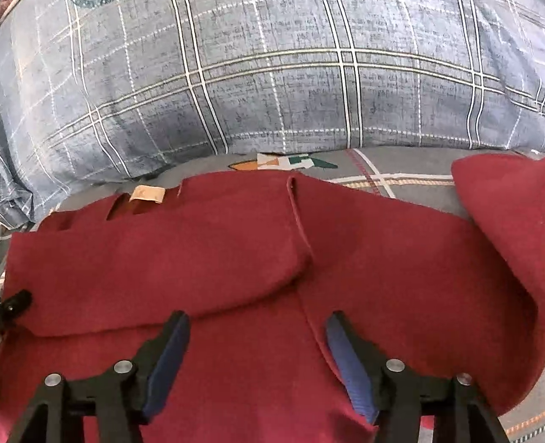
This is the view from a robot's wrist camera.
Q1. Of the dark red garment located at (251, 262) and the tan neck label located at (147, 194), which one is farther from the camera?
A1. tan neck label

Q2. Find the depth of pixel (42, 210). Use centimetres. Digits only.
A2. 34.7

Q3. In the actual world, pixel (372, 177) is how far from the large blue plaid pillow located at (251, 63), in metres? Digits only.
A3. 0.162

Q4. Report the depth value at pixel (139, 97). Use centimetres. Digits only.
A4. 25.1

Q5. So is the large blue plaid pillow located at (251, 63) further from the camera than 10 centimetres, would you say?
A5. yep

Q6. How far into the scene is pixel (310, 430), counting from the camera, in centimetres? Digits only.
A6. 8.7

